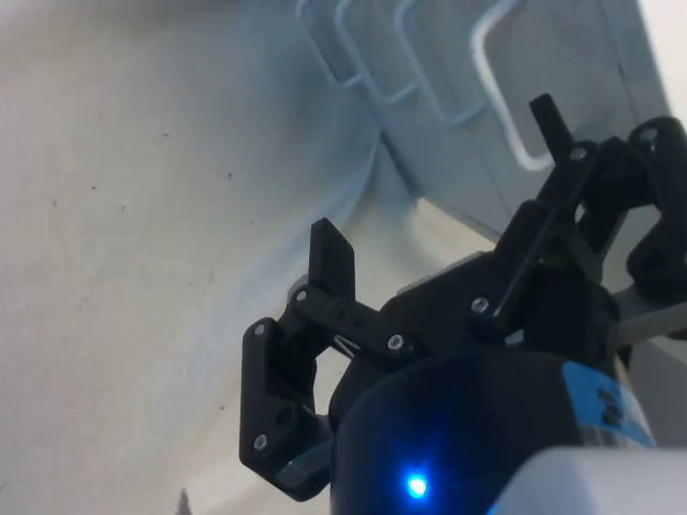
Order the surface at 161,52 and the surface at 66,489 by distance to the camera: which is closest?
the surface at 161,52

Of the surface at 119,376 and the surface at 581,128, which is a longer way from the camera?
the surface at 119,376

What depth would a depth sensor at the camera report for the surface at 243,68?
0.485 m

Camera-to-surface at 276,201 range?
0.533 m

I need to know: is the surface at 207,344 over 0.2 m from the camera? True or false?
true

